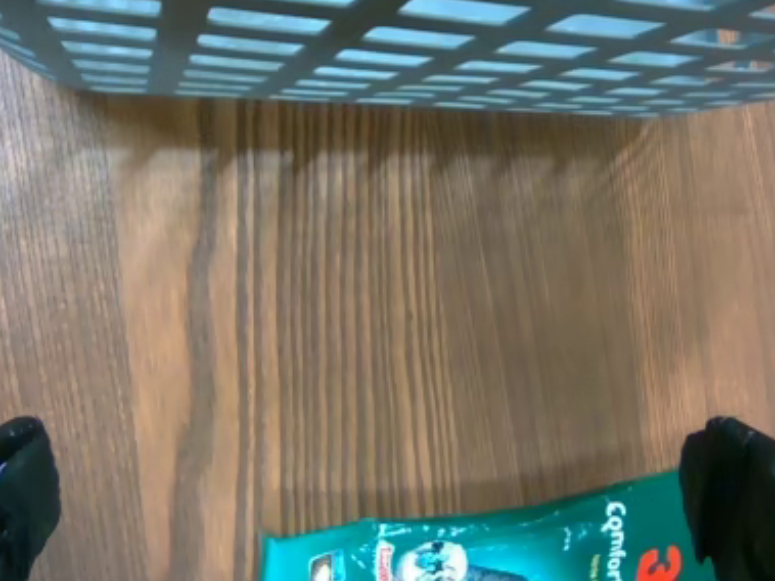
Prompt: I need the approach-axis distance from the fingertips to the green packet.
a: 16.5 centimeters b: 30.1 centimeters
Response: a

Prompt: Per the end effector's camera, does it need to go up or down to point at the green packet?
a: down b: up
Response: a

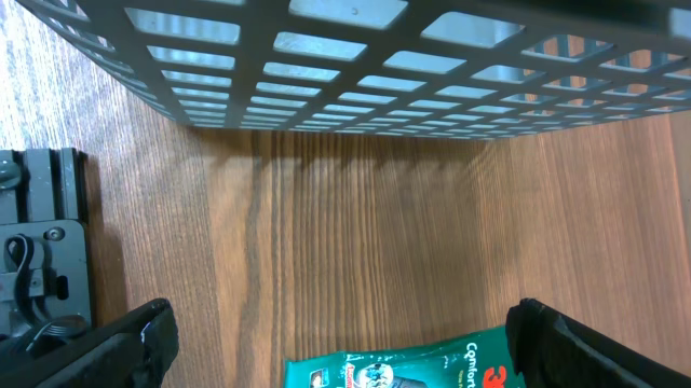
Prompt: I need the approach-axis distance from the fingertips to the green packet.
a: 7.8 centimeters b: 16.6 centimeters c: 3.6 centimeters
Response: b

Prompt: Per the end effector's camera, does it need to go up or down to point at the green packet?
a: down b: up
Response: a

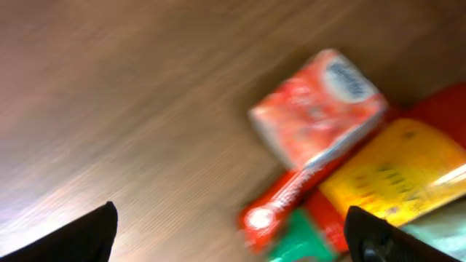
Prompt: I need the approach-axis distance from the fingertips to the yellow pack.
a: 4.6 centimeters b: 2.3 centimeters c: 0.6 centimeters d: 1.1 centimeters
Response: a

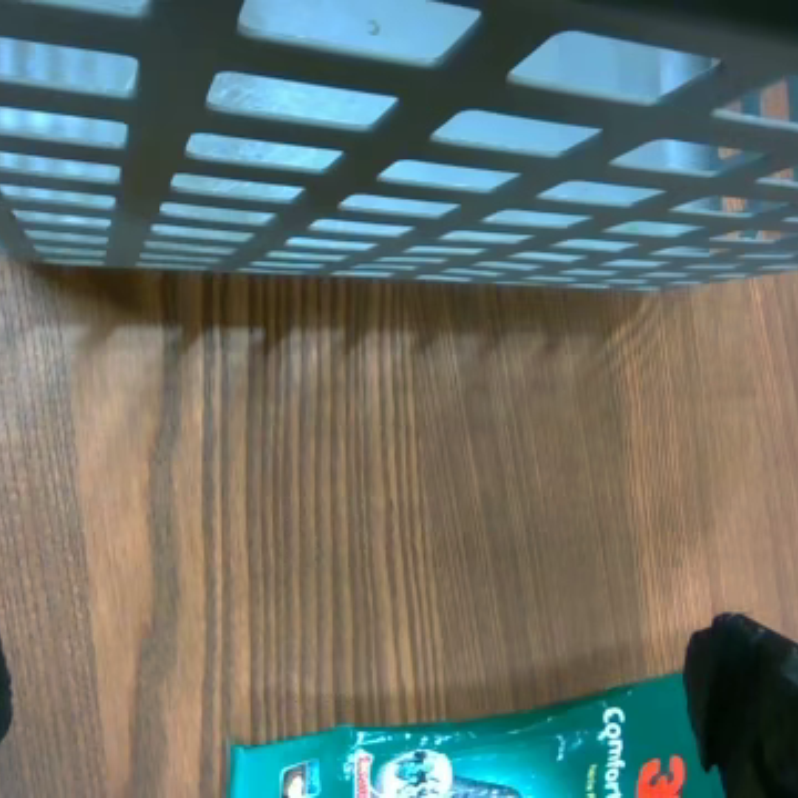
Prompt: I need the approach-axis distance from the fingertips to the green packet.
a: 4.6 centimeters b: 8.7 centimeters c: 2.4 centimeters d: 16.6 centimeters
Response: d

